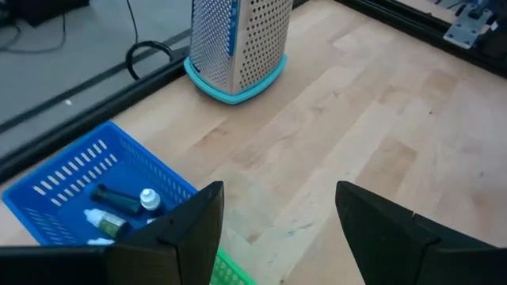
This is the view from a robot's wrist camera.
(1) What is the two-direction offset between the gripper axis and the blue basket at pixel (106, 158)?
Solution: Left by 18.3 cm, down by 6.0 cm.
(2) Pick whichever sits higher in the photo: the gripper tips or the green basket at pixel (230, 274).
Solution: The gripper tips.
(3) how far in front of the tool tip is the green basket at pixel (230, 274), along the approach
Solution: 7.1 cm.
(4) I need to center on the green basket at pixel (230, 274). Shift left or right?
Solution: Left.
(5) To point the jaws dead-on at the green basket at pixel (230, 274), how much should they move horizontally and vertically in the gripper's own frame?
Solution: Left by 3.2 cm, down by 12.3 cm.
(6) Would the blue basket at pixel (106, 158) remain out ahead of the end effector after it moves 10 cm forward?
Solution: Yes.
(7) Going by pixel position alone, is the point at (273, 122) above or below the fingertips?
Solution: Above.
